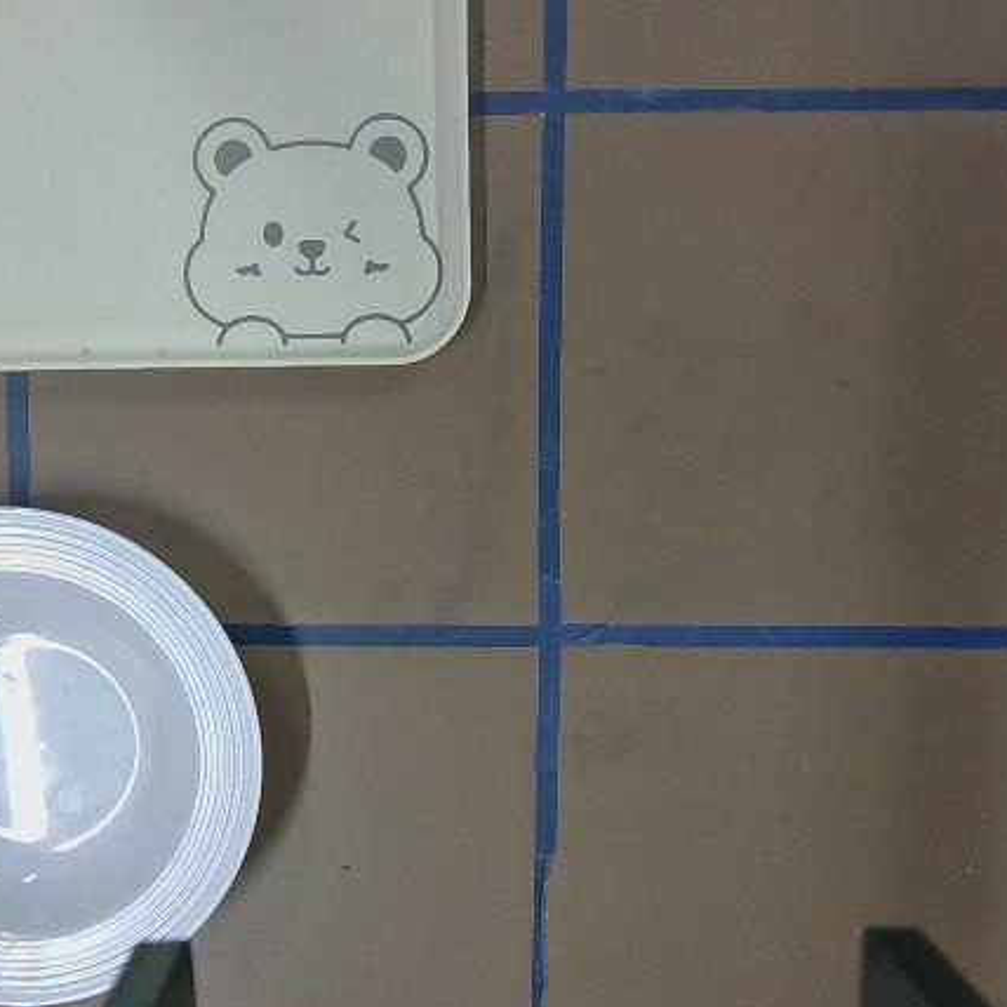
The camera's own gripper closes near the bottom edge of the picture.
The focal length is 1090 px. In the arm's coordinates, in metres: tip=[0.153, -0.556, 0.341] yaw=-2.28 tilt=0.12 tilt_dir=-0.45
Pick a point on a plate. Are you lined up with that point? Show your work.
Plate: pixel (15, 747)
Where the gripper would land: (492, 690)
Gap right in the image ≈ -0.221 m
Gap up in the image ≈ -0.021 m
Image right, in the arm's axes = (cos(yaw), sin(yaw)) = (cos(-2.28), sin(-2.28)) = (-0.651, -0.759)
Image up, in the arm's axes = (-sin(yaw), cos(yaw)) = (0.759, -0.651)
Move = gap right × image right + gap up × image up = -0.221 × (-0.651, -0.759) + (-0.021) × (0.759, -0.651) = (0.128, 0.181) m
New position = tip + move = (0.153, -0.556) + (0.128, 0.181) = (0.281, -0.375) m
Distance to move = √(0.128² + 0.181²) = 0.222 m
Lined up (within 0.02 m)? 0.222 ≥ 0.02, so no
